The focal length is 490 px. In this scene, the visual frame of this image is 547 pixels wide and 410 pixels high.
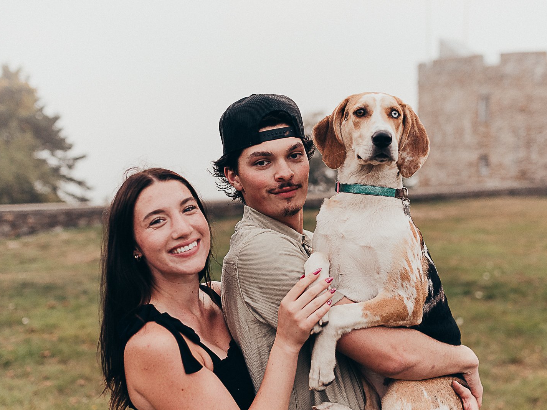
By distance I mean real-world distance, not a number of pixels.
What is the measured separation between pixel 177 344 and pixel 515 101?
3129 cm

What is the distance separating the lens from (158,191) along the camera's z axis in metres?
1.97

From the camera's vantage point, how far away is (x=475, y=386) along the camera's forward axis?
7.54ft

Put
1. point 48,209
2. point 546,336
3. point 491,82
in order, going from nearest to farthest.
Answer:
point 546,336 → point 48,209 → point 491,82

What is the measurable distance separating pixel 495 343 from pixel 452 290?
1833mm

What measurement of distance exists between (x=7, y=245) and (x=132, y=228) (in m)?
12.0

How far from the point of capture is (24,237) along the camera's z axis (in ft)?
42.6

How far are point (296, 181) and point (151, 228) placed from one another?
62 centimetres

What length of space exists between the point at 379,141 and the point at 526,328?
6099mm

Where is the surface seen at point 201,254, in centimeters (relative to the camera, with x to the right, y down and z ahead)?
(-30, 20, 201)

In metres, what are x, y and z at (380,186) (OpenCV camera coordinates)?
(0.49, -0.09, 2.24)

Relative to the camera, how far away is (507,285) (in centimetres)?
853

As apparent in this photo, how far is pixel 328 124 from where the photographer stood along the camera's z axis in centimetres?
245

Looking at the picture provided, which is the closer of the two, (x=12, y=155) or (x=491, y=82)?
(x=12, y=155)

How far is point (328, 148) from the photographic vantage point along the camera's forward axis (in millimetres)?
2428

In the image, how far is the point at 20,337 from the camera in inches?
270

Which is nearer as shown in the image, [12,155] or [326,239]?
[326,239]

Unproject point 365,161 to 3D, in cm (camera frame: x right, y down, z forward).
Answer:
(42, -20, 223)

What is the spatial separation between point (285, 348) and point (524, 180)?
31.1m

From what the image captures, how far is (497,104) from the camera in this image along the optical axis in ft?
95.3

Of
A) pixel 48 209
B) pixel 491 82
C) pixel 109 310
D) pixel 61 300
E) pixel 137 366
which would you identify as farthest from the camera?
pixel 491 82

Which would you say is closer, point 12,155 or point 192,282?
point 192,282

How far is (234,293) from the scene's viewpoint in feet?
6.30
